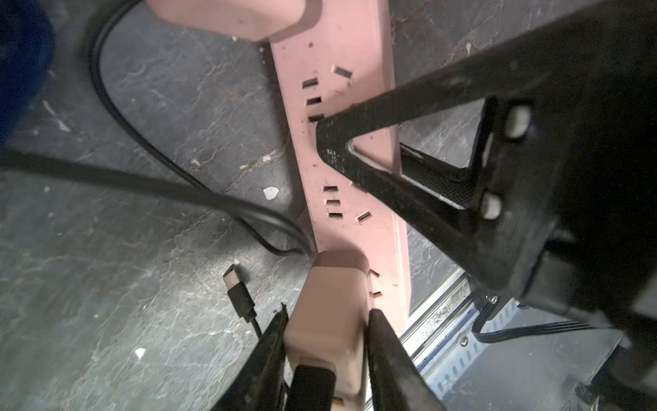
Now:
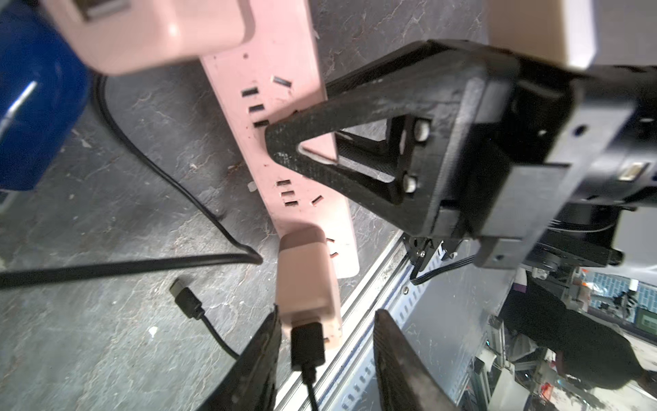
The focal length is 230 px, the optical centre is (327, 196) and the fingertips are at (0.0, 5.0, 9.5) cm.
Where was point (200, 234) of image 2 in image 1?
[200, 246]
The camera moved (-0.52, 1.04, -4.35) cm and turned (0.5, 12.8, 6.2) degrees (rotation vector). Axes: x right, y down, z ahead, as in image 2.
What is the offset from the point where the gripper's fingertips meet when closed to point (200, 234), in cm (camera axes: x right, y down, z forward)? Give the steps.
In image 1: (200, 246)
Lens distortion: small
Corrected for the turn = (200, 246) rotated by (-0.5, -12.8, -6.2) degrees = (130, 276)
Parallax in x = 130 - 200 = -70 px
Pixels from centre = 130 - 327 = -197 px
Depth = (focal length * move right - pixels from centre * move ahead) / parallax = (230 * (-0.52) - (-197) * (-4.35)) / (-70) = (-119.6 - 856.95) / (-70) = -976.55 / (-70) = 14.0 cm
Right of the camera = (x - centre x) * depth / focal length = (200 - 327) * 14.0 / 230 = -7.7 cm
Down from the camera = (y - centre y) * depth / focal length = (234 - 196) * 14.0 / 230 = 2.3 cm
From the fingertips = (right, down, depth) - fingertips = (-7.7, 2.3, 14.0) - (0.0, 5.0, 9.5) = (-7.7, -2.7, 4.5) cm
Would closing now pinch that exact spot? no
